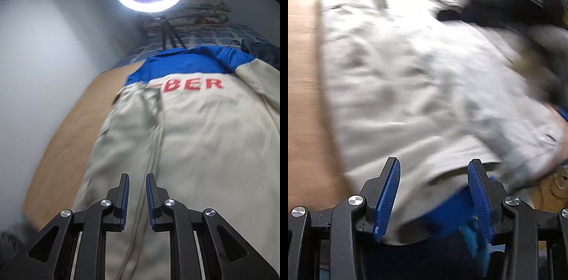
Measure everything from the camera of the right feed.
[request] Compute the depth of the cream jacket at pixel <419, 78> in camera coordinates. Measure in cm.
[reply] 28.8 cm
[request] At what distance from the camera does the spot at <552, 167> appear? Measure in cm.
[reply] 33.5 cm
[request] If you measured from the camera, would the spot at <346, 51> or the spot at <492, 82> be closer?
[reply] the spot at <346, 51>
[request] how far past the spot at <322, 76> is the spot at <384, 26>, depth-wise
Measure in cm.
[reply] 6.8 cm
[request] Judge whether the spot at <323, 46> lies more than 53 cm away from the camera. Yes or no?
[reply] no
